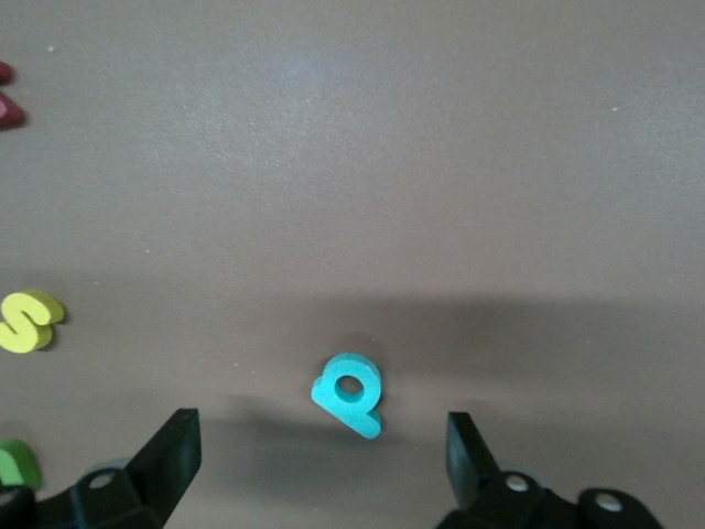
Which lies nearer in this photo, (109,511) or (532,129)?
(109,511)

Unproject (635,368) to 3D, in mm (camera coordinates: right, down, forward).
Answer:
(111, 41, 167)

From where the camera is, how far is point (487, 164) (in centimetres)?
16.2

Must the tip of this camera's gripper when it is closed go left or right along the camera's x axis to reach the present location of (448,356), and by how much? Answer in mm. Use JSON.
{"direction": "right", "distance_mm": 48}

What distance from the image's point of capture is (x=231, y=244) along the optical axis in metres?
0.170

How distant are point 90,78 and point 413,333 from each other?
162 millimetres

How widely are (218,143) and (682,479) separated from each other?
0.752ft

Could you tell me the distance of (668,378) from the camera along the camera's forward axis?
167 millimetres

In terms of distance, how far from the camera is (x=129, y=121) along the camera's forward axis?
167 mm

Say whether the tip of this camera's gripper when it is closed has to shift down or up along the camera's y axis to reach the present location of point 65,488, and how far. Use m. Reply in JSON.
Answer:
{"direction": "down", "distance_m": 0.038}

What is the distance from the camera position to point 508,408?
0.562ft

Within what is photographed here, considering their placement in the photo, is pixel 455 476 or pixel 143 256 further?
pixel 143 256

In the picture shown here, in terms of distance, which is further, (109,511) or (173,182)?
(173,182)

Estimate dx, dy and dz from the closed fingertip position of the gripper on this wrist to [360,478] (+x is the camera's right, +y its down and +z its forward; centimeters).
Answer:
(1.3, 2.9, 1.4)

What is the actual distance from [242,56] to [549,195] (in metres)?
0.129

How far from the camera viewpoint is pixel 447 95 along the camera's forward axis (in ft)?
0.526

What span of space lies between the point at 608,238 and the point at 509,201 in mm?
41

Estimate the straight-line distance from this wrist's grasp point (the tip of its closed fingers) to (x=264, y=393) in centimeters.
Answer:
3.0

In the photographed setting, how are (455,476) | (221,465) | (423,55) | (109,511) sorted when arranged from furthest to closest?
(221,465), (423,55), (455,476), (109,511)

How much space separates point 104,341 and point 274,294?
0.076 meters

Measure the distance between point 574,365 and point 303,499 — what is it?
4.92 inches

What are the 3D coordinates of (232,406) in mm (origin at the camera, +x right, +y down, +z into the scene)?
(-51, 58, 177)

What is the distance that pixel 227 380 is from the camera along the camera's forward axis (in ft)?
0.577

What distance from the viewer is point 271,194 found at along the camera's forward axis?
0.167 metres

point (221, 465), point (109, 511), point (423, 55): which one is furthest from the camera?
point (221, 465)

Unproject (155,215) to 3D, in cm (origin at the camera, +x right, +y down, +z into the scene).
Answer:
(-8.0, -2.0, 17.0)

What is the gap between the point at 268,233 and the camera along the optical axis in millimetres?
169
